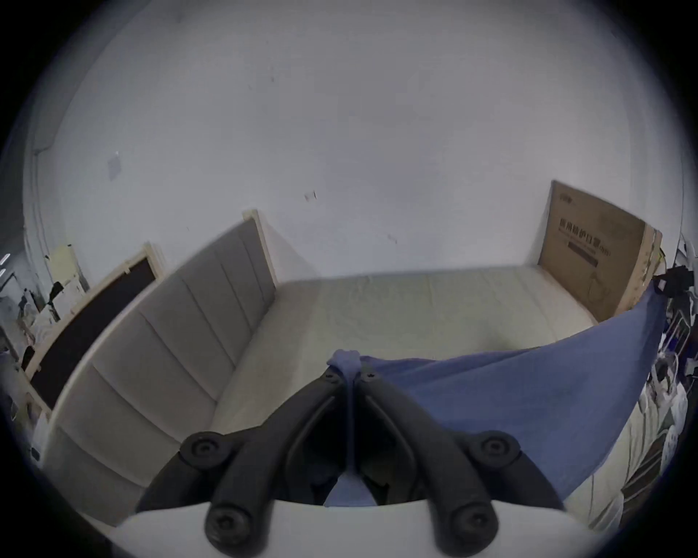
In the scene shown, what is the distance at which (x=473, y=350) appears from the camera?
0.52 m

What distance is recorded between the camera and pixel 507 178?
26.96 inches

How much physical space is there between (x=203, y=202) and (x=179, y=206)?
0.618 feet

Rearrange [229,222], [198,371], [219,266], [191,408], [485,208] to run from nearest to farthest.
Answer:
[191,408], [198,371], [219,266], [485,208], [229,222]

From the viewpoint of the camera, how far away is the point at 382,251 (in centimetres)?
91.6

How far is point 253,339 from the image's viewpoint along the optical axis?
677 millimetres

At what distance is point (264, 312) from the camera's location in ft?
2.66

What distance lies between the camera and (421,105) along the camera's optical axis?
0.57 meters

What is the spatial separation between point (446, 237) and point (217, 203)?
1080 mm

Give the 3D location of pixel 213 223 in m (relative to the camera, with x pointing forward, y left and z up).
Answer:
(0.859, 0.670, 0.278)

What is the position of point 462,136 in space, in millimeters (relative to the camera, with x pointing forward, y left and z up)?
(622, -459, 580)

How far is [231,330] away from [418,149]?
0.94 meters

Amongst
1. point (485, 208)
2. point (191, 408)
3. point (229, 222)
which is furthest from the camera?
point (229, 222)

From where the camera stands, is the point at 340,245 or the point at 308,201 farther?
the point at 340,245

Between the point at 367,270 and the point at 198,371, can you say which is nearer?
the point at 198,371

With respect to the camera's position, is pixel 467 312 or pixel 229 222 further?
pixel 229 222

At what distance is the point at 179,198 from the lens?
780 mm

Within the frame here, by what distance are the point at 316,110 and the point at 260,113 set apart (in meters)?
0.23

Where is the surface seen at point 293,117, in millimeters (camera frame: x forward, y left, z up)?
(625, 217, 634)

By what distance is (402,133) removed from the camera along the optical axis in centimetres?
64.7

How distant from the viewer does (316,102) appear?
593mm

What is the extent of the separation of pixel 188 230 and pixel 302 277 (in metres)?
0.69

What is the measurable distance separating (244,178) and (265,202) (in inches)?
5.83
